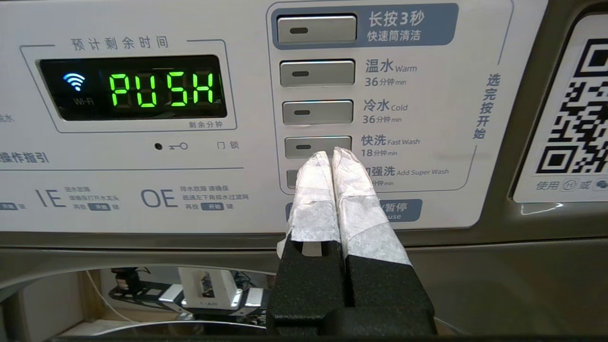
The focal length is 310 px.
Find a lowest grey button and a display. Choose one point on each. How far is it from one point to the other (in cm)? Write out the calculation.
Lowest grey button: pixel (309, 72), depth ≈ 12.5 cm
Display: pixel (138, 88), depth ≈ 13.0 cm
Difference in the image plane ≈ 7.2 cm
Depth difference = 13.0 - 12.5 = 0.5 cm
Straight-line distance = √(difference in the image plane² + depth difference²) = √(7.2² + 0.5²) = 7.2 cm
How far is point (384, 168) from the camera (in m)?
0.147
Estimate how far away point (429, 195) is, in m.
0.156
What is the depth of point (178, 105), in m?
0.133
